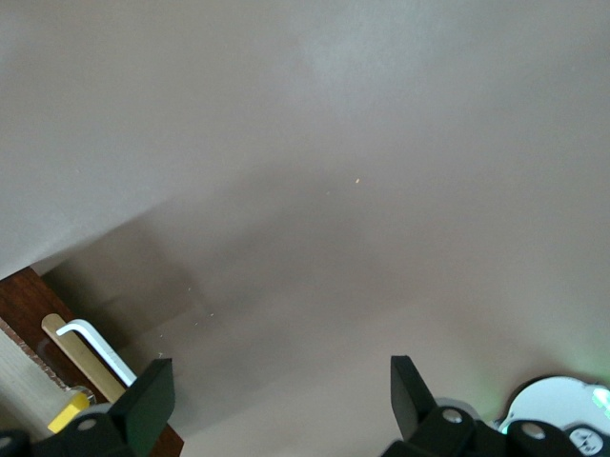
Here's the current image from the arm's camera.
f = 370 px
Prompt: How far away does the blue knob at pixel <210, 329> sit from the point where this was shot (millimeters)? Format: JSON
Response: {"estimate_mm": null}

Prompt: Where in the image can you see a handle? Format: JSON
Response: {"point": [96, 345]}

